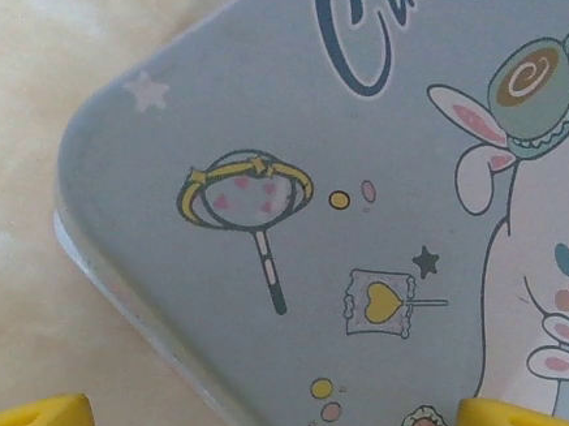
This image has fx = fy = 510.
Out of point (42,104) and point (445,341), closest to the camera is point (445,341).
Out of point (129,384) and point (251,336), closest to the camera is point (251,336).
The straight-line distance between point (285,124) and point (304,42) is 1.5 centimetres.
From the lens, point (320,168) is about 8.6 centimetres away.
The camera sees point (304,42) at a depth of 8.7 centimetres.
A string stretched from point (129,384) to point (445,341) would measure 8.7 centimetres.
